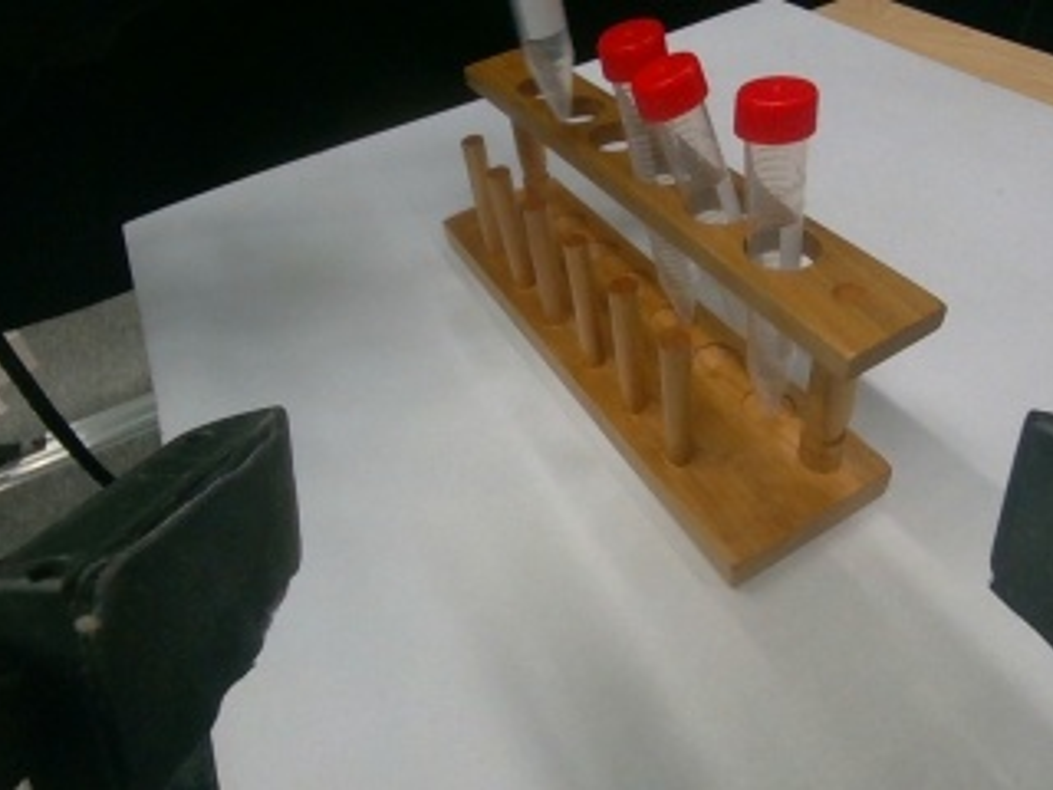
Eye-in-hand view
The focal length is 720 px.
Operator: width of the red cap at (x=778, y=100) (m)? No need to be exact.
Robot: 0.02 m
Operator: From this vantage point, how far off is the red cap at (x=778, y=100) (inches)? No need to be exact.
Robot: 7 in
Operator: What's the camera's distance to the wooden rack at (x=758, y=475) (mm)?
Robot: 243 mm
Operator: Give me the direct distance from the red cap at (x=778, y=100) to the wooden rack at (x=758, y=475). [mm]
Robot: 120 mm
